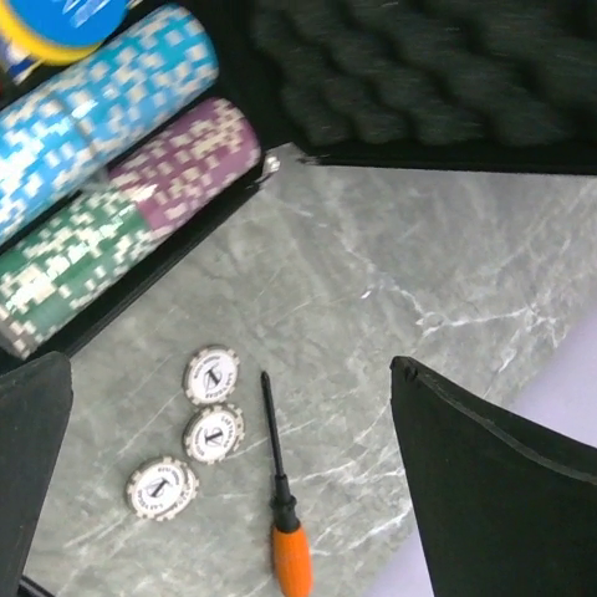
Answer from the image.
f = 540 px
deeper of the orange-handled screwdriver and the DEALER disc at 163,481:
The orange-handled screwdriver
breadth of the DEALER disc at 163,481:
4.1 cm
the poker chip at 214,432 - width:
4.2 cm
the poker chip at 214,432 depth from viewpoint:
33.9 cm
